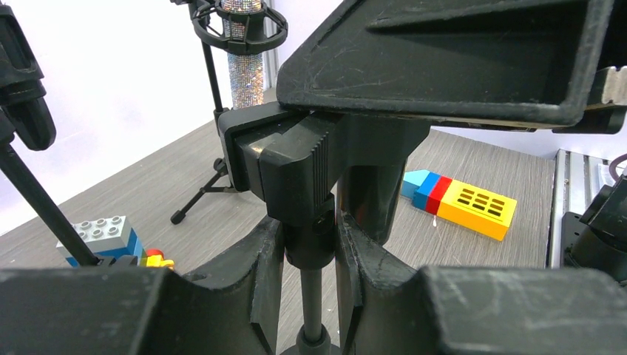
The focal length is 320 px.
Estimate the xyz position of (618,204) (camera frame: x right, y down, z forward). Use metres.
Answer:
(0.321, 0.027, 0.333)

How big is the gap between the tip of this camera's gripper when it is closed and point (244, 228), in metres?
0.356

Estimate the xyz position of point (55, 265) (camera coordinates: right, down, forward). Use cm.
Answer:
(-35.7, 12.0, 43.6)

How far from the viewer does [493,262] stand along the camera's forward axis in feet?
1.410

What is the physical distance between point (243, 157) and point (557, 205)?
0.587 m

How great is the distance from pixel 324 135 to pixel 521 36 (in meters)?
0.051

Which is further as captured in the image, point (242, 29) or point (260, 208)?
point (260, 208)

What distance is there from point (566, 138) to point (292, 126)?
2.377 ft

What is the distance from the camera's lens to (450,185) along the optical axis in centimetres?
50.7

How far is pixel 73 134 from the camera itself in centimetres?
54.5

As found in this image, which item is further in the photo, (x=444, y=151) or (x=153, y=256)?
(x=444, y=151)

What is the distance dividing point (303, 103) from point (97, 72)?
60.5cm

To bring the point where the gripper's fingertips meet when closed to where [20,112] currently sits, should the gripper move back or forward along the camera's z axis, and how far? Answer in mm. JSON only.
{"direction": "forward", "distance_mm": 58}

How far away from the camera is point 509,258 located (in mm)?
435

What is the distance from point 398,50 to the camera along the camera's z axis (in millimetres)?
83

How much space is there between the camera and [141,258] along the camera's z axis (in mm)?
386

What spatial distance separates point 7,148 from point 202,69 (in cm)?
58.5

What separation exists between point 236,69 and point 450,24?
31.2 cm

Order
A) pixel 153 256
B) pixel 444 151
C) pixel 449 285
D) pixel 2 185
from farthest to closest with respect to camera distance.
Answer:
pixel 444 151
pixel 2 185
pixel 153 256
pixel 449 285

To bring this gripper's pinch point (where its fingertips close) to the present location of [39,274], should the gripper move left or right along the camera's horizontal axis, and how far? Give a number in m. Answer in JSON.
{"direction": "left", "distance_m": 0.026}

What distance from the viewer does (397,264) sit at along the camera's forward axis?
8.3cm

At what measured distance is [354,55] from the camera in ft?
0.292

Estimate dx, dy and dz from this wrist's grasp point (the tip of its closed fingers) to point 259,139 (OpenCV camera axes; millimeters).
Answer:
(-14, -31, -50)

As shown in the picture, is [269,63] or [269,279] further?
[269,63]

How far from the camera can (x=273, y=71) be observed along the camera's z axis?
90.2cm

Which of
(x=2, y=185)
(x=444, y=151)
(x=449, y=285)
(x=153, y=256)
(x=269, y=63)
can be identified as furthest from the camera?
(x=269, y=63)

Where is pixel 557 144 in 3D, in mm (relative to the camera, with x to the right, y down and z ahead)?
(483, -67, 627)
